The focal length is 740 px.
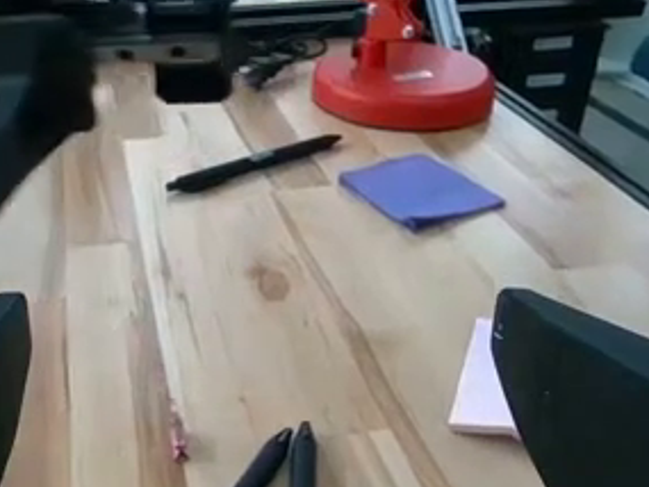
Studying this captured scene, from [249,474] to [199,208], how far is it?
0.706 feet

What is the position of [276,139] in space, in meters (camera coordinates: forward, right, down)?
(0.562, -0.038, -0.079)

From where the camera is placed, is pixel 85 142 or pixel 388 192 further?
pixel 85 142

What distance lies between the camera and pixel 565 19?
86.0 cm

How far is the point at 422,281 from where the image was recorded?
421 millimetres

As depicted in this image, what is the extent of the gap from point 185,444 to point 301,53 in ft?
1.620

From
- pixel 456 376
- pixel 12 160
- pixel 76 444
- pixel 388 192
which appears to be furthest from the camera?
pixel 388 192

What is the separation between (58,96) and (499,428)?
227mm

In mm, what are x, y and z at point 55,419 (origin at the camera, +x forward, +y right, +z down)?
(310, -117, 77)

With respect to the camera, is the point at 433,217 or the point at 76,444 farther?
the point at 433,217

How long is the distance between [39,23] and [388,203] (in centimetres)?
28.0

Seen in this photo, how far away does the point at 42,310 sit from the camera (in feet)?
1.218

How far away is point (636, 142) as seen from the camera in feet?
7.839

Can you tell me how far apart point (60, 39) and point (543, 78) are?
73.8cm

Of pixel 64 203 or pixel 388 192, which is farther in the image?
pixel 388 192

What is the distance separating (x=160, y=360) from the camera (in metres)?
0.348

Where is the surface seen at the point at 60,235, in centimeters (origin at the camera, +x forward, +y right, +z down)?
(43.1, -16.1, -0.4)

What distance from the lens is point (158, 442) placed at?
0.307 m

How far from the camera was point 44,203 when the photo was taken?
0.461 metres

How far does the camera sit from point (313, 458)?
30.3cm

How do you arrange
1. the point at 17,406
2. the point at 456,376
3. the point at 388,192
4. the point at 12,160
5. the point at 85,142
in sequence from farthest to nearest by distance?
the point at 85,142, the point at 388,192, the point at 456,376, the point at 12,160, the point at 17,406

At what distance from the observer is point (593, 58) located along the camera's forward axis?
0.899m

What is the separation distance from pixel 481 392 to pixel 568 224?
0.175 m
